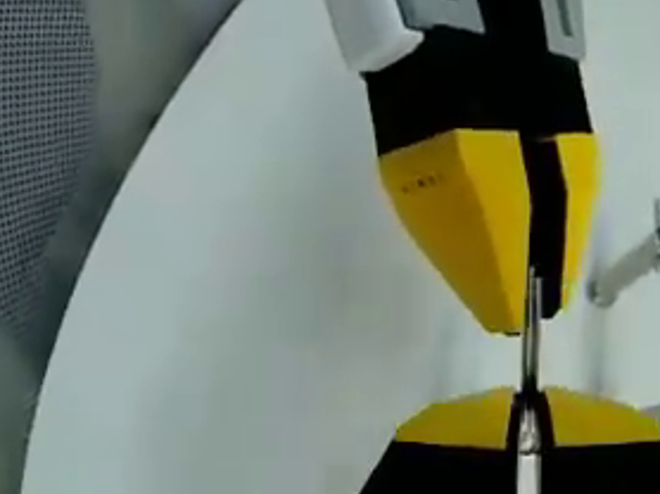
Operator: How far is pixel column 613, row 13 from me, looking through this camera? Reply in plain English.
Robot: Pixel column 613, row 13 sits about 324 millimetres away.
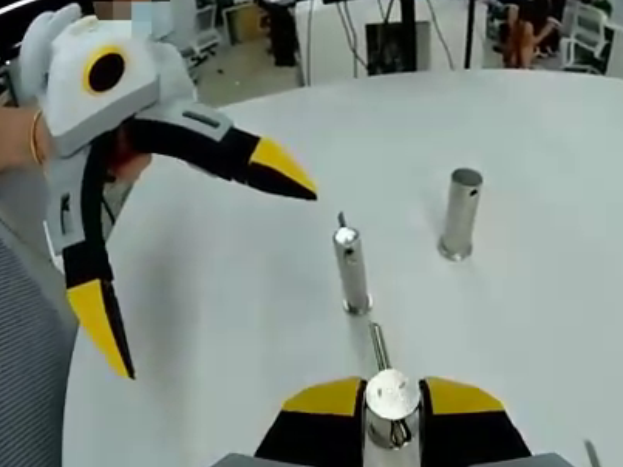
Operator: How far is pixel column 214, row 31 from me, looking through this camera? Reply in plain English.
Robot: Pixel column 214, row 31 sits about 3438 millimetres away.
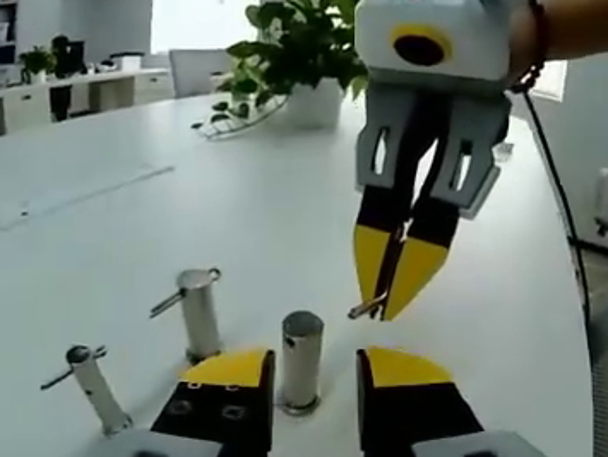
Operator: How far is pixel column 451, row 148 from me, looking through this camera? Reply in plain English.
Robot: Pixel column 451, row 148 sits about 168 millimetres away.
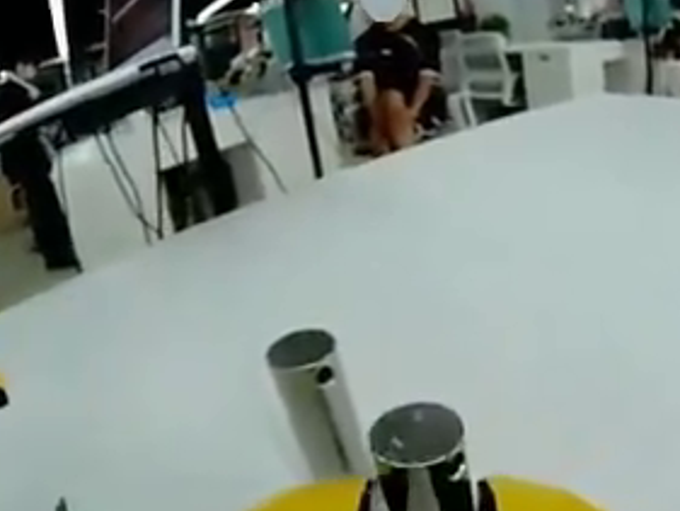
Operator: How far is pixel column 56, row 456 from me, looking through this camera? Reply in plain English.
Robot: Pixel column 56, row 456 sits about 207 millimetres away.
